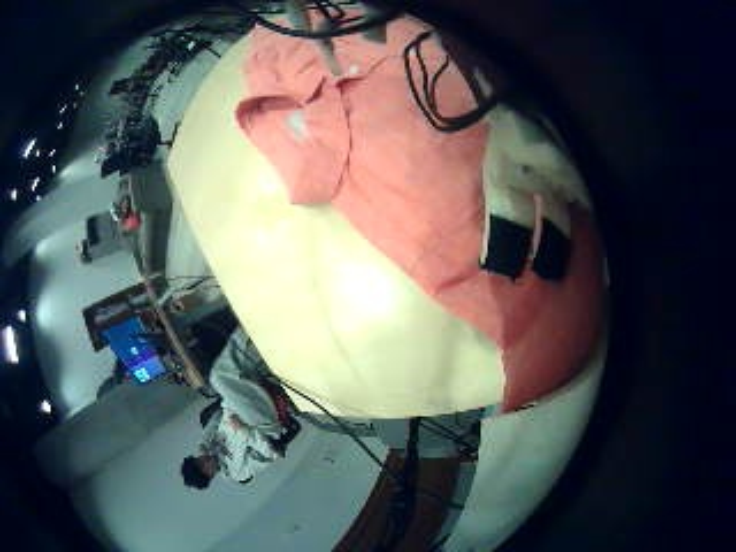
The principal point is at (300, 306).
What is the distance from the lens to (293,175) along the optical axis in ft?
0.456

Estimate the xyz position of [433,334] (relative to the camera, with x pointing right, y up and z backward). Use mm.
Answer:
(134, -29, -147)

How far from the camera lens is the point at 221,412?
3.850 feet

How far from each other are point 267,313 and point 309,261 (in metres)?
0.129

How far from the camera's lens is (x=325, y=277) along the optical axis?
0.196 meters

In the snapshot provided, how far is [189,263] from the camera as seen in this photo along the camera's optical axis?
2227 mm

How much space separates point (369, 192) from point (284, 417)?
4.166 feet

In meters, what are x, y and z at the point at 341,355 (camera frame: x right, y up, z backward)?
(0.056, -0.069, -0.230)

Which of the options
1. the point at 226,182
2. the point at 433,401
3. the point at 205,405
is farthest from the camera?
the point at 205,405

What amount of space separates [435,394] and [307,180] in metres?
0.279

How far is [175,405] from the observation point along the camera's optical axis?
165.5 centimetres

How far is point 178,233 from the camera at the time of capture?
2155mm

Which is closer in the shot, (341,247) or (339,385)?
(341,247)

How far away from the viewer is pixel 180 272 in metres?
2.635

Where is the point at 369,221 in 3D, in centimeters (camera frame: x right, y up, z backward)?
(5.5, 6.8, -12.4)

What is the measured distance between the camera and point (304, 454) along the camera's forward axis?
4.690 ft

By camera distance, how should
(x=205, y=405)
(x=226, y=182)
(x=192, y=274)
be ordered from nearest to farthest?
(x=226, y=182), (x=205, y=405), (x=192, y=274)

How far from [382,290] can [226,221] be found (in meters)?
0.263

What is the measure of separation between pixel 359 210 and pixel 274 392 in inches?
46.31

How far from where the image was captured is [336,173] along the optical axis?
0.399 feet

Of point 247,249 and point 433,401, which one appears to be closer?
point 433,401

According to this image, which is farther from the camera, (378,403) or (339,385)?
(339,385)

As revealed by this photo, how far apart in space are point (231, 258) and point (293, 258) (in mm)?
141
